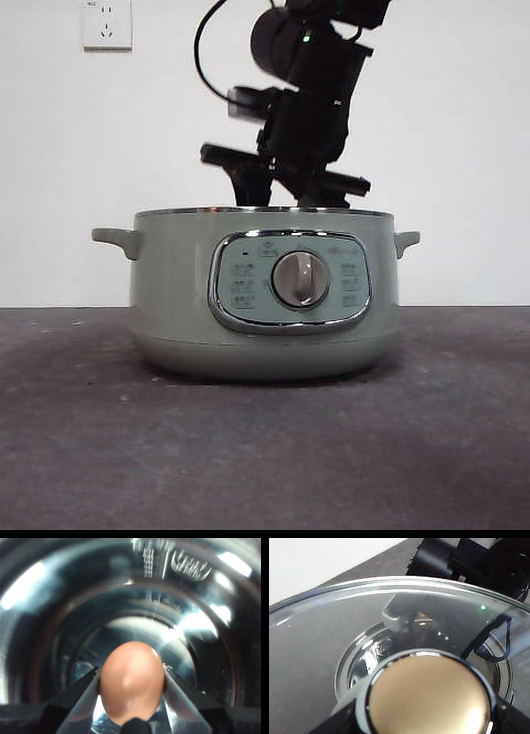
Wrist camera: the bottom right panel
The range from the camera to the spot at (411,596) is 20.6 cm.
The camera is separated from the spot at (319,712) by 18.0 cm.
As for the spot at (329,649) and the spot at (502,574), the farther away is the spot at (502,574).
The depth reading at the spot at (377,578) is 20.8 cm.
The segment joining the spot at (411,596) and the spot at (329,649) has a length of 5.2 cm.
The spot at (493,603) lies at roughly 20.0 cm from the camera.
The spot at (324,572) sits 88.9 cm from the camera.
